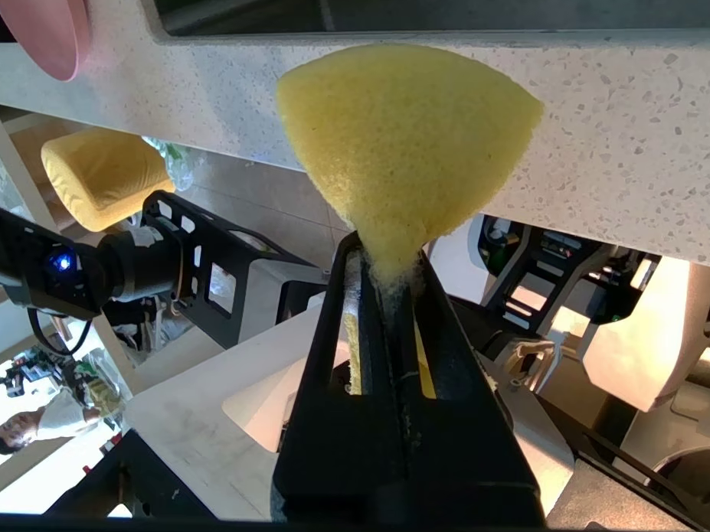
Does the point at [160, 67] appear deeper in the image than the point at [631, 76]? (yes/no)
yes
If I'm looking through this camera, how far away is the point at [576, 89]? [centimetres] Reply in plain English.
The camera is 23.7 centimetres from the point at [576, 89].
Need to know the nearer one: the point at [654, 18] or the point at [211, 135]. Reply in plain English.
the point at [654, 18]
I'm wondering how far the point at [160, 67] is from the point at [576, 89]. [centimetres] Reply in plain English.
It's about 37.0 centimetres.
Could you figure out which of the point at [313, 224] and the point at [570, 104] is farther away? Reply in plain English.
That's the point at [313, 224].
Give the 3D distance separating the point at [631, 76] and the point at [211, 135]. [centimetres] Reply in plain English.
They're about 34.8 centimetres apart.
